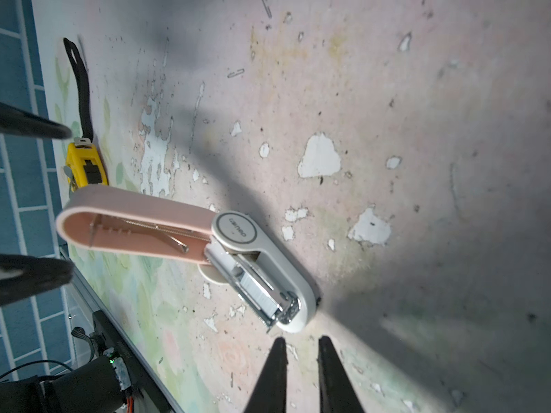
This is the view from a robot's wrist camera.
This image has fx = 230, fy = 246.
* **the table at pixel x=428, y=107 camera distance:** 7 centimetres.
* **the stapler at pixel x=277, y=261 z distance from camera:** 11 centimetres.
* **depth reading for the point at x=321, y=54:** 9 centimetres.
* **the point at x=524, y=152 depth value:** 6 centimetres.
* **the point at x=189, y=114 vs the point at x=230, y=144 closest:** The point at x=230, y=144.
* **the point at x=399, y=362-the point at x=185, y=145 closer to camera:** The point at x=399, y=362.
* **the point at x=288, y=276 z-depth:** 11 centimetres.
